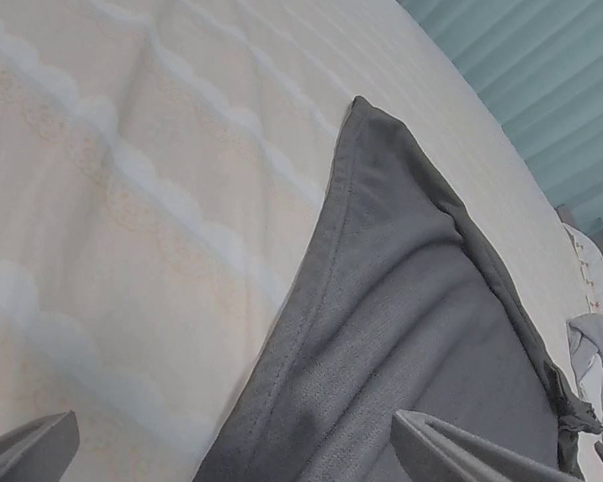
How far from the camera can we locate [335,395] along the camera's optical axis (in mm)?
151

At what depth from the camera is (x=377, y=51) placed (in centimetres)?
47.7

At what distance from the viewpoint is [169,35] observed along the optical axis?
0.189m

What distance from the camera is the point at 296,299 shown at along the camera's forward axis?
6.45 inches

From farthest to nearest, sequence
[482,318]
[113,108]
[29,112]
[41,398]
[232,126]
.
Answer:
[482,318] → [232,126] → [113,108] → [29,112] → [41,398]

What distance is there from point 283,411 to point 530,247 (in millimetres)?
653

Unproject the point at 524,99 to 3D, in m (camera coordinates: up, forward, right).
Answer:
(0.617, 1.362, 1.001)

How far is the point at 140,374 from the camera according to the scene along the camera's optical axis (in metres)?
0.105

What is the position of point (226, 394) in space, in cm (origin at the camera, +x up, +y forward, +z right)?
(-6.0, 12.4, -2.8)

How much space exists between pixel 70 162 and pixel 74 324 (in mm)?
65

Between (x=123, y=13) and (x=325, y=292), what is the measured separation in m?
0.205

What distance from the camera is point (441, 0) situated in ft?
4.017

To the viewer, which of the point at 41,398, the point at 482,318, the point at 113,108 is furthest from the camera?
the point at 482,318

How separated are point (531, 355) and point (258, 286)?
0.380 meters

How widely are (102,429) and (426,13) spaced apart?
5.463 ft

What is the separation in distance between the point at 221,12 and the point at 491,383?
1.249 ft

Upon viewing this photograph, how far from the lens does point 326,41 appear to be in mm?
359

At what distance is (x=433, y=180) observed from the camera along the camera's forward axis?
1.068 ft

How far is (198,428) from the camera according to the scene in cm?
11.1

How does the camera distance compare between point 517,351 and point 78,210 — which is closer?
point 78,210

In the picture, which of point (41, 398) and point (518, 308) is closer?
point (41, 398)

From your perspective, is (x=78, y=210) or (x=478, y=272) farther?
(x=478, y=272)

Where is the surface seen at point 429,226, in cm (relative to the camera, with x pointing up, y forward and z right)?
(1.2, 28.2, 10.6)
